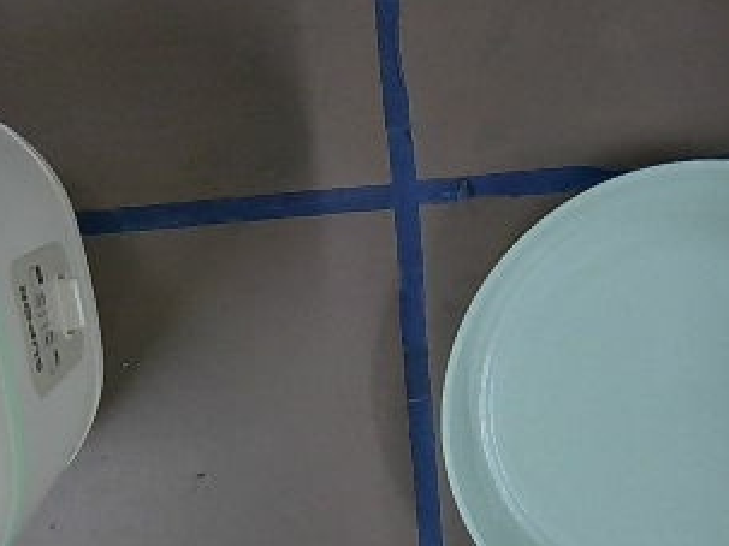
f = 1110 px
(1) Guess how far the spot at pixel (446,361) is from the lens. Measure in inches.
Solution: approximately 18.2 inches
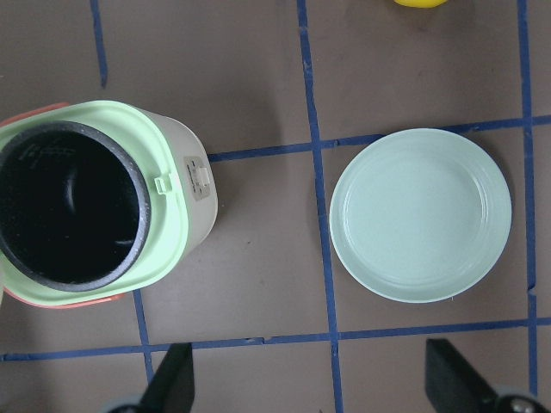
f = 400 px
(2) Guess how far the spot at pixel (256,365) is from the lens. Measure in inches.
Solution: approximately 20.5 inches
